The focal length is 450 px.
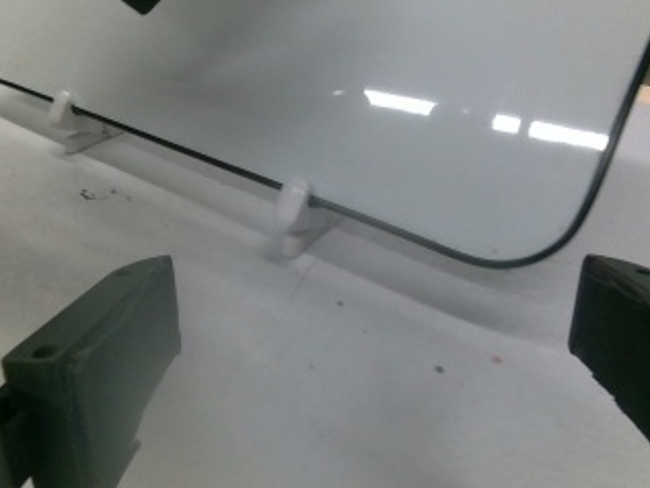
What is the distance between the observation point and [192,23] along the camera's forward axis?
0.224 m

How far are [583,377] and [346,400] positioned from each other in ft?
0.277

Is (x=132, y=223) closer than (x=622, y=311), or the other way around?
(x=622, y=311)

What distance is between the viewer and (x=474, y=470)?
0.133 metres

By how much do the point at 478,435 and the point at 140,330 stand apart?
0.113m

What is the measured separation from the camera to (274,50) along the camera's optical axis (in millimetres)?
202

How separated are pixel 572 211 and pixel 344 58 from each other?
108 millimetres

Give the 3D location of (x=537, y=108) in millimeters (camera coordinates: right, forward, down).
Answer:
(75, 156, -48)

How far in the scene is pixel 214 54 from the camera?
0.216m

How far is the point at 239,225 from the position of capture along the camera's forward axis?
0.725 feet

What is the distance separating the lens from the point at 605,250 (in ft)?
0.673

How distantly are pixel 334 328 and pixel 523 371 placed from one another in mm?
70

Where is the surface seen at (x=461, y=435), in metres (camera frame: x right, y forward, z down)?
(0.044, 0.141, 0.061)

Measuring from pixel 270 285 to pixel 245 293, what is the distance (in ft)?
0.036

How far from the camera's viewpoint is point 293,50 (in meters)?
0.198

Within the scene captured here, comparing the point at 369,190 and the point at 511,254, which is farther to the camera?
the point at 369,190

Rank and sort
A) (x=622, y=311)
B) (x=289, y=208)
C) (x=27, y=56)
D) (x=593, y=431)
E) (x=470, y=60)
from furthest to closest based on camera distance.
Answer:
(x=27, y=56) → (x=289, y=208) → (x=470, y=60) → (x=593, y=431) → (x=622, y=311)

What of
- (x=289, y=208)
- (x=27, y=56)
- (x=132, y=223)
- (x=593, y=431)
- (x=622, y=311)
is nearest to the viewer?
(x=622, y=311)

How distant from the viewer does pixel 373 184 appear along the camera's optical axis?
0.179 meters

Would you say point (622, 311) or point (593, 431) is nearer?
point (622, 311)

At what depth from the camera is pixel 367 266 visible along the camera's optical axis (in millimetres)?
198

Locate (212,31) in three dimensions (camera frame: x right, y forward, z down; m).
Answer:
(-0.054, 0.218, -0.103)

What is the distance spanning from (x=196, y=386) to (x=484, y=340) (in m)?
0.106
